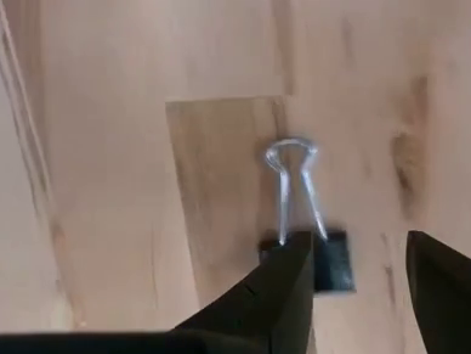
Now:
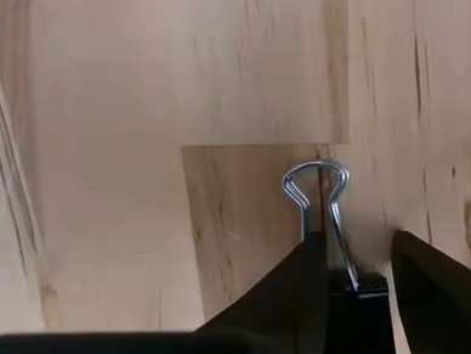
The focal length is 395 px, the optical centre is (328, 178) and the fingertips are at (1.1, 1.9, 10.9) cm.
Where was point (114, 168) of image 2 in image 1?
[111, 123]
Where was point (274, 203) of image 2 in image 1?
[241, 146]
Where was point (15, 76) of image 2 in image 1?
[28, 50]
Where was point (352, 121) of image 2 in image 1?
[299, 79]
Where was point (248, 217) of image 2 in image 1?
[220, 158]
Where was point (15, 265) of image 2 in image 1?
[28, 208]
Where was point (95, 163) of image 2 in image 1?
[95, 120]
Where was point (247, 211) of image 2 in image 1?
[219, 153]
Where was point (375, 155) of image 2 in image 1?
[319, 103]
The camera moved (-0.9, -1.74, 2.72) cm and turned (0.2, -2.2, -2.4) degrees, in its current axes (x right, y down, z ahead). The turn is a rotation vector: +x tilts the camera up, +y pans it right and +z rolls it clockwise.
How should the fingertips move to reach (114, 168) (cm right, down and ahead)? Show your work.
In image 1: (111, 123)
Lens distortion: small
With the camera's turn undone = (111, 123) rotated by (-0.2, 2.2, 2.4) degrees = (133, 117)
Disparity in y = 117 - 168 = -51 px
Pixels from centre = 117 - 178 = -61 px
Depth = (focal length × move down - pixels from centre × move ahead) / disparity = (395 × (-1.74) - (-61) × 2.72) / (-51) = (-687.3 - (-165.92)) / (-51) = -521.38 / (-51) = 10.2 cm
Right of the camera = (x - centre x) × depth / focal length = (114 - 328) × 10.2 / 395 = -5.5 cm
Down from the camera = (y - centre y) × depth / focal length = (168 - 178) × 10.2 / 395 = -0.3 cm
From the fingertips = (right, down, depth) - fingertips = (-5.5, -0.3, 10.2) - (1.1, 1.9, 10.9) = (-6.6, -2.2, -0.7) cm
Between the fingers? no
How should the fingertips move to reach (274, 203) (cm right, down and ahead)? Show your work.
In image 1: (241, 146)
Lens distortion: small
With the camera's turn undone = (241, 146) rotated by (-0.2, 2.2, 2.4) degrees = (258, 144)
Disparity in y = 144 - 203 = -59 px
Pixels from centre = 144 - 178 = -34 px
Depth = (focal length × move down - pixels from centre × move ahead) / disparity = (395 × (-1.74) - (-34) × 2.72) / (-59) = (-687.3 - (-92.48)) / (-59) = -594.82 / (-59) = 10.1 cm
Right of the camera = (x - centre x) × depth / focal length = (274 - 328) × 10.1 / 395 = -1.4 cm
Down from the camera = (y - centre y) × depth / focal length = (203 - 178) × 10.1 / 395 = 0.6 cm
From the fingertips = (right, down, depth) - fingertips = (-1.4, 0.6, 10.1) - (1.1, 1.9, 10.9) = (-2.5, -1.3, -0.8) cm
Between the fingers? maybe
